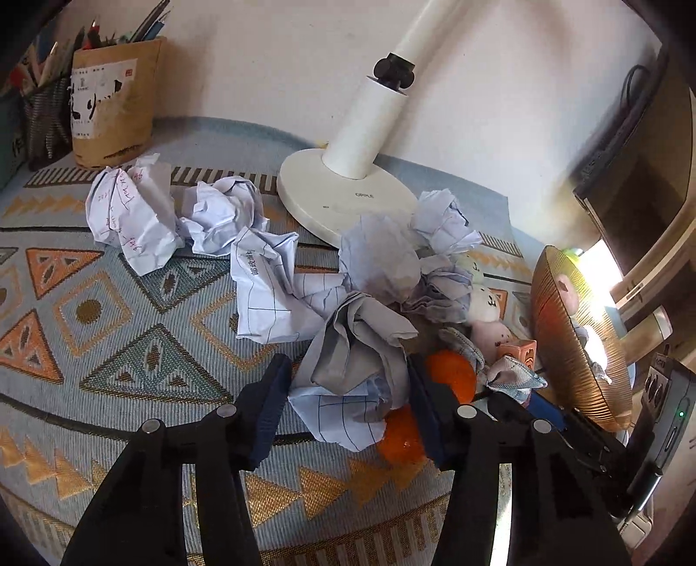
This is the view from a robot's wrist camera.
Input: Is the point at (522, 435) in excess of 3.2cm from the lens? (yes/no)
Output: yes
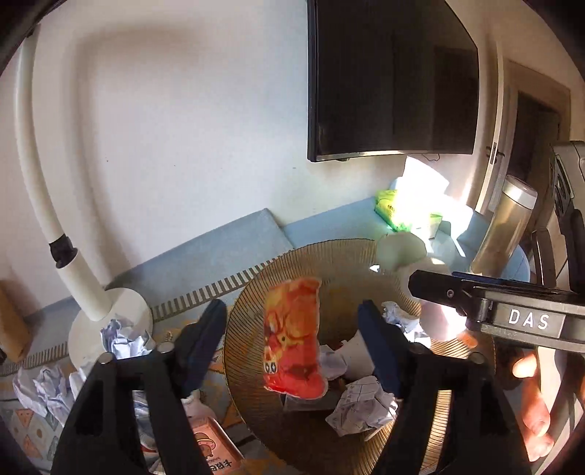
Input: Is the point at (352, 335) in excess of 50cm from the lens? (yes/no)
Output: no
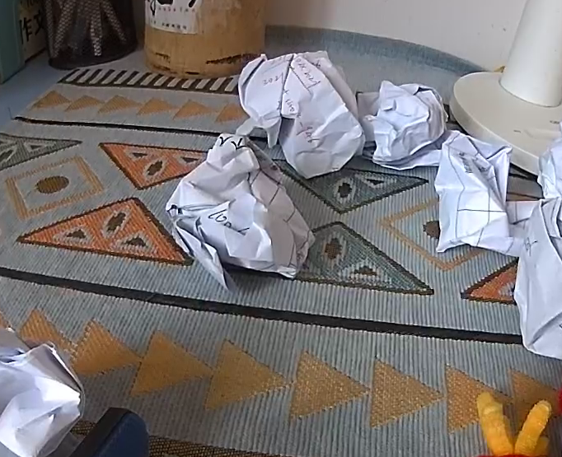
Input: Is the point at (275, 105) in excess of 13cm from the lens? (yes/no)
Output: yes
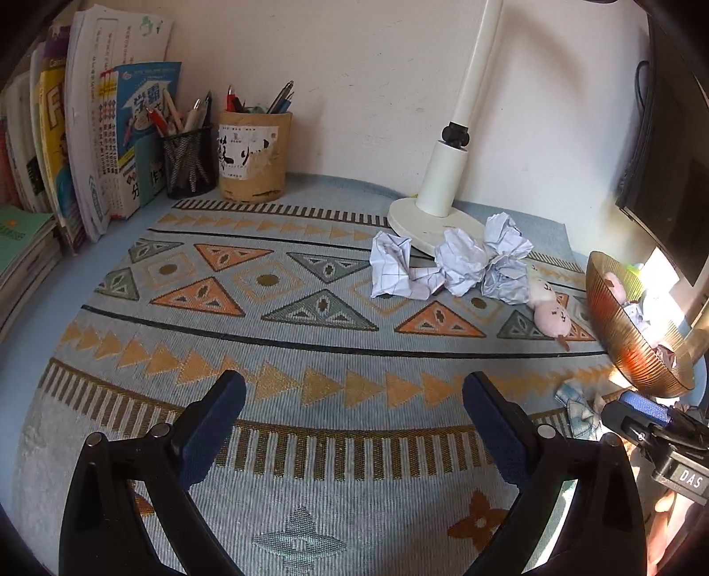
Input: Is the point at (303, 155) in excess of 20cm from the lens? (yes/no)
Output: yes
